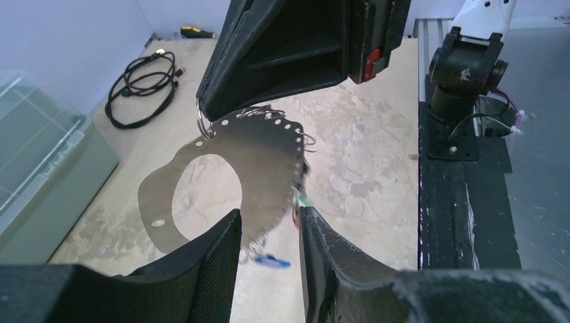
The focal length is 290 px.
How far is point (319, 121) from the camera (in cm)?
53.7
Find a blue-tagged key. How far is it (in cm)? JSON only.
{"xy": [267, 260], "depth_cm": 40.1}
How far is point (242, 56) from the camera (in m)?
0.131
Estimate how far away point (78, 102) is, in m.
0.665
